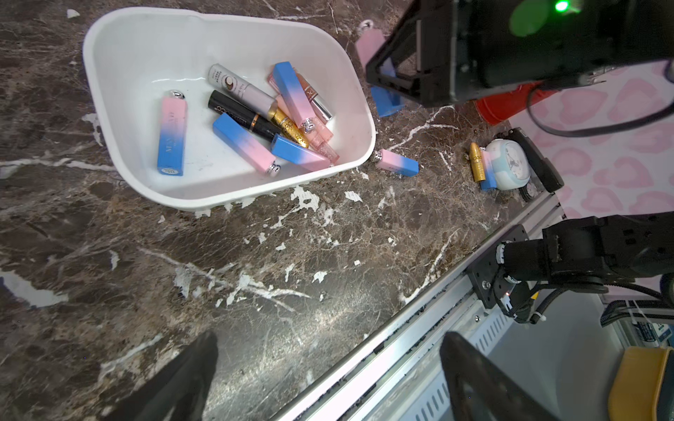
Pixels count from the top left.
I need to know which is nearer the camera, the spot at pixel [58, 94] or the spot at pixel [426, 229].

The spot at pixel [58, 94] is in front.

Looking at this photo, is the spot at pixel [588, 320] or the spot at pixel [113, 324] farther from where the picture was taken?

My answer is the spot at pixel [588, 320].

Please report the distance between the lens and the spot at pixel [255, 43].

The spot at pixel [255, 43] sits about 25.9 cm away.

closer to camera: the spot at pixel [338, 78] or the spot at pixel [462, 244]?

Going with the spot at pixel [338, 78].

